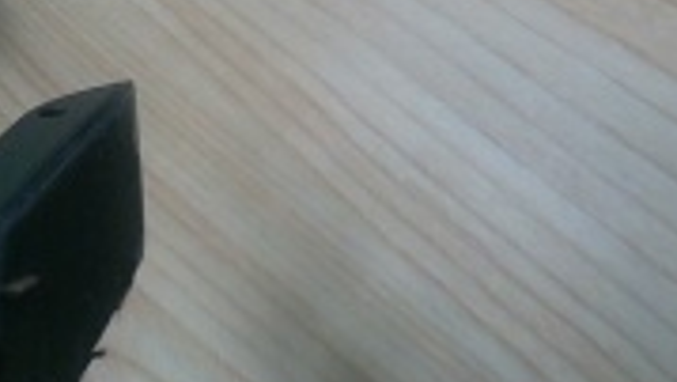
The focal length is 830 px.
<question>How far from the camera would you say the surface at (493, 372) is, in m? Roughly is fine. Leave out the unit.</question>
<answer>0.12</answer>
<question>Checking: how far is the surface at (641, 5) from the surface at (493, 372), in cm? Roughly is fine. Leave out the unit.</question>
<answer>7</answer>
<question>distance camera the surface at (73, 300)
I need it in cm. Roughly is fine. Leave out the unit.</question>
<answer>8</answer>
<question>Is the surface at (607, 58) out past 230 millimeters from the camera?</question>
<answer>No</answer>
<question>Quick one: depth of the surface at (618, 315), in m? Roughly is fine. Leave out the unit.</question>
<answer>0.12</answer>
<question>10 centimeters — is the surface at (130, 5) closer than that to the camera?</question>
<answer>No</answer>
